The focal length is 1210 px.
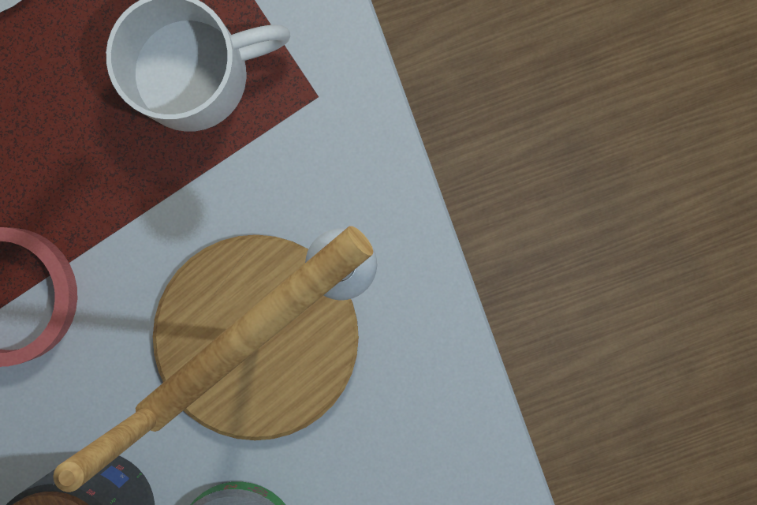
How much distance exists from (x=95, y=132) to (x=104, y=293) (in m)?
0.11

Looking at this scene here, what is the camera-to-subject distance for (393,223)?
84.5 centimetres

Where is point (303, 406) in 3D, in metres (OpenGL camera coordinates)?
(-0.051, -0.106, -0.832)

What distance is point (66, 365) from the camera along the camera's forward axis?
0.85 metres

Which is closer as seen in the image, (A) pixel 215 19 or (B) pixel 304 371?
(A) pixel 215 19

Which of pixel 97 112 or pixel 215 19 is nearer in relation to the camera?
pixel 215 19

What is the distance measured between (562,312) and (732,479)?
0.947 feet

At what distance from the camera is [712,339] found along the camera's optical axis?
1.47 meters

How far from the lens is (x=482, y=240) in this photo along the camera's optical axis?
1.47 m

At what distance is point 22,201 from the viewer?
2.771 ft

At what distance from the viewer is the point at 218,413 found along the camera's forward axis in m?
0.83

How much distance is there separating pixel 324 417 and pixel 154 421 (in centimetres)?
41.7

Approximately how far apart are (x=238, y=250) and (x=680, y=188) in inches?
31.02

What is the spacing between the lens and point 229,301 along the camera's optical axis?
0.83 m

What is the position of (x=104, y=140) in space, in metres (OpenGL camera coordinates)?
(-0.191, 0.078, -0.844)

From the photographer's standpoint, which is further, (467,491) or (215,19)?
(467,491)

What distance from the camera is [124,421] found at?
0.41 meters

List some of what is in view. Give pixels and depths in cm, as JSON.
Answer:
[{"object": "mug", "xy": [184, 61], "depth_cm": 84.0}]
